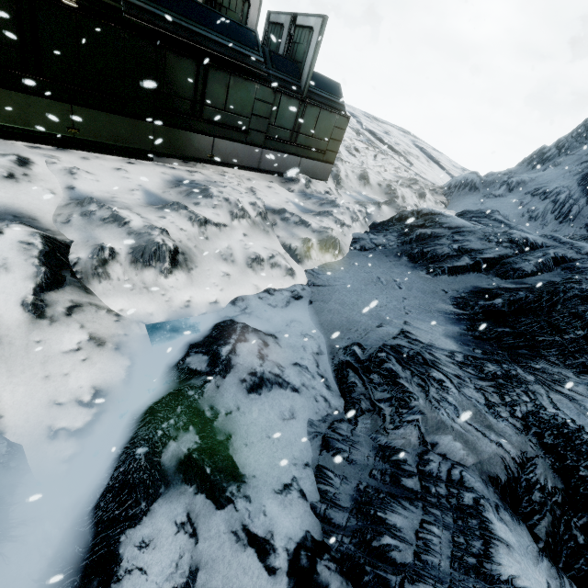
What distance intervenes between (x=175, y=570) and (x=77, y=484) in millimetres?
1494

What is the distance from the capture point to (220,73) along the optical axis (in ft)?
27.2

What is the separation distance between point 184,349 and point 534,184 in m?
25.2

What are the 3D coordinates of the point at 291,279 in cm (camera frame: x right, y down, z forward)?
(-6, -35, 721)

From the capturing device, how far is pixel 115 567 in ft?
7.83

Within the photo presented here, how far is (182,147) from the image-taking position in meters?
8.87

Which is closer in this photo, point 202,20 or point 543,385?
point 543,385

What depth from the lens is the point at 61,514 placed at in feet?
9.48

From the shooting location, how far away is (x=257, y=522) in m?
2.94

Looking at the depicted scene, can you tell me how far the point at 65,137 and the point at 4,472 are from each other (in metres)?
7.64

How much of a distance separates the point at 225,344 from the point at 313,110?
968 cm

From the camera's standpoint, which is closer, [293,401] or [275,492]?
[275,492]

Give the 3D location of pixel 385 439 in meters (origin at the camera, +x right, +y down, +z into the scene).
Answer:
(1.21, 1.92, 3.88)

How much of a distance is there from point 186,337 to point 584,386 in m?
6.15

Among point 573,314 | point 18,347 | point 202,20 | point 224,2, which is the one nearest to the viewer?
point 18,347

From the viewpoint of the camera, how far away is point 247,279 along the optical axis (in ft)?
21.5

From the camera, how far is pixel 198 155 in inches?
365

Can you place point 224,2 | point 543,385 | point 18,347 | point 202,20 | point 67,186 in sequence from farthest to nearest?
1. point 224,2
2. point 202,20
3. point 67,186
4. point 543,385
5. point 18,347

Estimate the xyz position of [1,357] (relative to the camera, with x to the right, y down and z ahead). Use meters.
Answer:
(-3.43, 0.75, 3.45)

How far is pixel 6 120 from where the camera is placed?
258 inches

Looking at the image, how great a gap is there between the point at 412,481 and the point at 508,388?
2.08m

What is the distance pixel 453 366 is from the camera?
4.88 m
